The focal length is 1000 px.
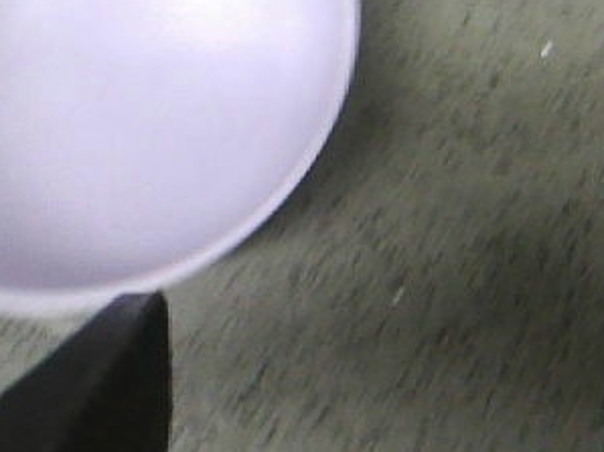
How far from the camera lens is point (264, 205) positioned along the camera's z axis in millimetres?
234

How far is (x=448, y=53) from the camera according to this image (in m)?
0.300

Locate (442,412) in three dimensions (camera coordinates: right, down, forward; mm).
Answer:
(39, 51, 282)

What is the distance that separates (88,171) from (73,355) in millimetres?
187

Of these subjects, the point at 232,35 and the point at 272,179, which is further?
the point at 232,35

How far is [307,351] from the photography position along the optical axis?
0.285m

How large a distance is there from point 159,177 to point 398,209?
0.224 ft

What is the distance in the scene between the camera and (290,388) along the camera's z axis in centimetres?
28.4

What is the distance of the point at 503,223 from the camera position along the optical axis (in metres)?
0.291

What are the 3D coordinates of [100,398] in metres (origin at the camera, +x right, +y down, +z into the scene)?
(-0.018, 0.015, 0.096)

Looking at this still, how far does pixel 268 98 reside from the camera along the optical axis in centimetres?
27.5

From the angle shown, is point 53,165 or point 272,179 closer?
point 272,179

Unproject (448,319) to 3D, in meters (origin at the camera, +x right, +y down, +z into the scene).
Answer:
(0.042, 0.026, 0.286)

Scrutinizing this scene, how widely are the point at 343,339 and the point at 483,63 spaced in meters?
0.092

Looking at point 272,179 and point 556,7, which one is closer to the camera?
point 272,179

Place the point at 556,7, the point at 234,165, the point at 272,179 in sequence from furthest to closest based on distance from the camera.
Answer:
1. the point at 556,7
2. the point at 234,165
3. the point at 272,179

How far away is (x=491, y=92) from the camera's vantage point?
0.298 meters

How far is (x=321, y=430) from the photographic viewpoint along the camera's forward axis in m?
0.282

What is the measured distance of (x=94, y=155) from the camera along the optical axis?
11.26 inches

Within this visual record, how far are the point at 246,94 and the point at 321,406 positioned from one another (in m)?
0.088

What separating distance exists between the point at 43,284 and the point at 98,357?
5.67 inches

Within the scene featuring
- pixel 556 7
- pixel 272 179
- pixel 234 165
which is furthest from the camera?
pixel 556 7
